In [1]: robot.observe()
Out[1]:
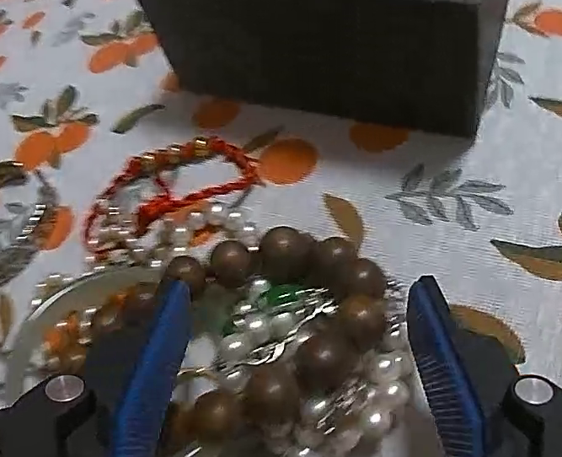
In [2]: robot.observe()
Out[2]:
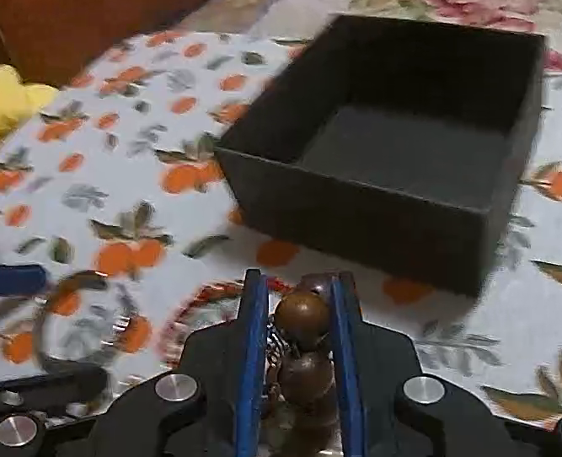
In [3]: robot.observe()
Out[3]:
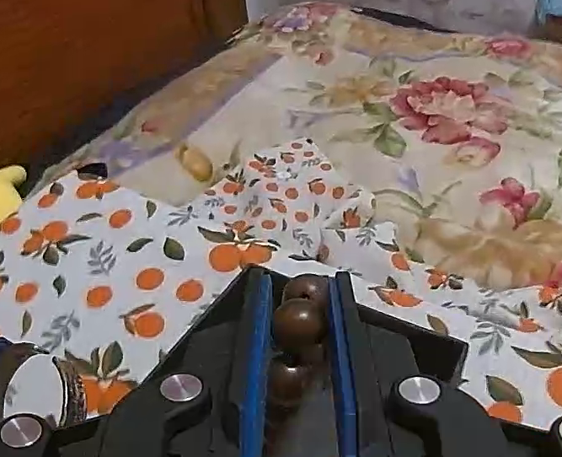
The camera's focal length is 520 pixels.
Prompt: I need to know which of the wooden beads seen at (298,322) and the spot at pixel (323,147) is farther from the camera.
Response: the spot at pixel (323,147)

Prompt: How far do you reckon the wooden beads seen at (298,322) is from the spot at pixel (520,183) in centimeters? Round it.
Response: roughly 81 centimeters

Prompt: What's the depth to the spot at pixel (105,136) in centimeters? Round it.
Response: roughly 96 centimeters

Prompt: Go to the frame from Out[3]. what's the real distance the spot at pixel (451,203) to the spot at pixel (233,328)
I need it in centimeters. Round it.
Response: roughly 75 centimeters

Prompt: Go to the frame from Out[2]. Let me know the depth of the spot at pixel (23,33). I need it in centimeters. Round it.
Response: roughly 86 centimeters

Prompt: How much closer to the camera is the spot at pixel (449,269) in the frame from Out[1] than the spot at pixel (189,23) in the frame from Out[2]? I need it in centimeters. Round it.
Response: 88 centimeters

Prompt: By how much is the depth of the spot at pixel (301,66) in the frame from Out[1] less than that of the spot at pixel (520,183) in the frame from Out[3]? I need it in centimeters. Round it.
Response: 64 centimeters

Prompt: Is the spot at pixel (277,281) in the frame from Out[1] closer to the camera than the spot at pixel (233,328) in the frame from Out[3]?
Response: no

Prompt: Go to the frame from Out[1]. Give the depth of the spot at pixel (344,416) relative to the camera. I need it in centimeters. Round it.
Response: roughly 12 centimeters

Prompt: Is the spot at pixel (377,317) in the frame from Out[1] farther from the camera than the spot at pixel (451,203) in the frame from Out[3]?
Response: no

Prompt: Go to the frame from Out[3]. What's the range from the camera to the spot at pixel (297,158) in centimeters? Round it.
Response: roughly 91 centimeters

